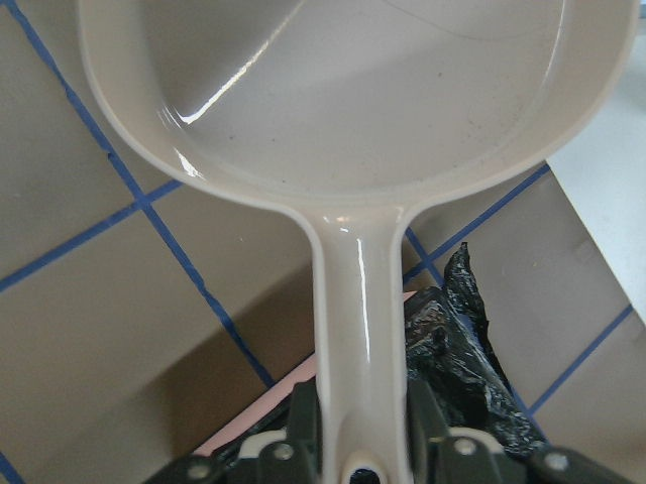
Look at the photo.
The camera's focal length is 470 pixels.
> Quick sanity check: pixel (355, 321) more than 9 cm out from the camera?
Yes.
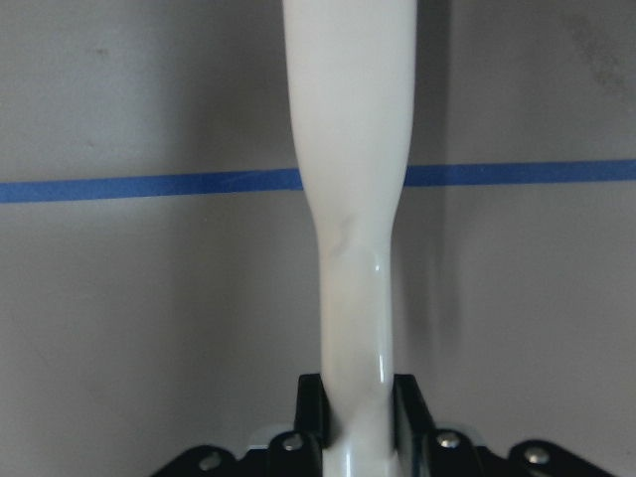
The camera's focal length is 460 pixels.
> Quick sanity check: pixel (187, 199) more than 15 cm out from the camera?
Yes.
